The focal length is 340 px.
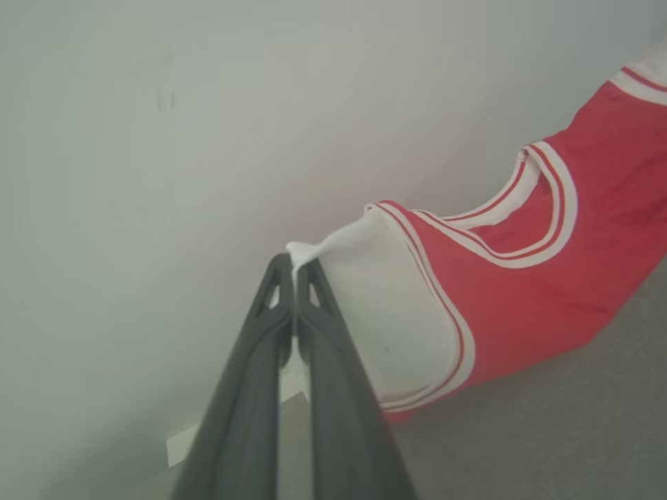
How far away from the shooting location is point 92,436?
1.462 feet

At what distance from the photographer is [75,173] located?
0.269 m

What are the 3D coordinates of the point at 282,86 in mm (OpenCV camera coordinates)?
(-46, -147, 296)

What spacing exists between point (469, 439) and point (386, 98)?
314 mm

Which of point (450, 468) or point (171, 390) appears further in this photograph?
point (171, 390)

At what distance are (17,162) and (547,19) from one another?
52.7 cm

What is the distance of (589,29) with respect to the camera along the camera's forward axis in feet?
1.251

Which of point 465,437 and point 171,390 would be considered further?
point 171,390

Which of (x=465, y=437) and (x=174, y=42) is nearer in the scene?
(x=174, y=42)

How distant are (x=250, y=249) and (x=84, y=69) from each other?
0.218 m

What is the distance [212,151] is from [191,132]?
25mm

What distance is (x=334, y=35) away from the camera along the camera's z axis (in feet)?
0.948

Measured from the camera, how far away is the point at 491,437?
278 millimetres

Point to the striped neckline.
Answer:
(567, 201)

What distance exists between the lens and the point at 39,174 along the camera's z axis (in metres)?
0.260

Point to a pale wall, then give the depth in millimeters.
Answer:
(71,139), 256 millimeters

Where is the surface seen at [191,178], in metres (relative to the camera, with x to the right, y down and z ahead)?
(-0.135, -0.068, 0.309)

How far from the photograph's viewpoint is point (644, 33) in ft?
1.356

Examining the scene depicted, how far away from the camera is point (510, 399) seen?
0.985ft

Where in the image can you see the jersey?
(558, 285)
